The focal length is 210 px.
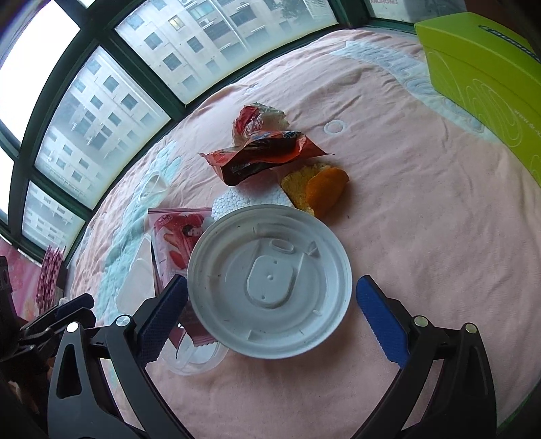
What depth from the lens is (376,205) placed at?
0.137 meters

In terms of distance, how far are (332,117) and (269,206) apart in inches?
5.72

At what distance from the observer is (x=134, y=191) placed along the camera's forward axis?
1.415 ft

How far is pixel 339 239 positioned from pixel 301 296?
0.159 ft

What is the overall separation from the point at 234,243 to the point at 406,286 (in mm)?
111

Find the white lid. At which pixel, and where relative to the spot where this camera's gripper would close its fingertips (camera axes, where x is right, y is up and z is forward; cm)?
[268,282], offset (-0.3, -0.2, -0.7)

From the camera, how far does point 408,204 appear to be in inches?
4.89

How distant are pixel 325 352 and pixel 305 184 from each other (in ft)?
0.381

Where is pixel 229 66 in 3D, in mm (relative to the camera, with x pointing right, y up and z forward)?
(-126, 445, 481)

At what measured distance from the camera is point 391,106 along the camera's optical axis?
175 mm

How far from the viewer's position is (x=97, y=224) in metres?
0.531

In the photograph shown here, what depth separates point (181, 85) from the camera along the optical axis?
1.573 feet

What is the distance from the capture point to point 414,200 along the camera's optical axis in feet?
0.404

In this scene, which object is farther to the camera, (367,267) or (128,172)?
(128,172)

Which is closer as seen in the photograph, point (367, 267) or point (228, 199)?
point (367, 267)

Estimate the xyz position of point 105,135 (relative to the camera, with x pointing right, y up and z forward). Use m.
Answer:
(-0.560, 0.277, 0.489)

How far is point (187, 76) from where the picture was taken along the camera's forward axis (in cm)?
46.5

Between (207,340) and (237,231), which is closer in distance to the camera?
(207,340)
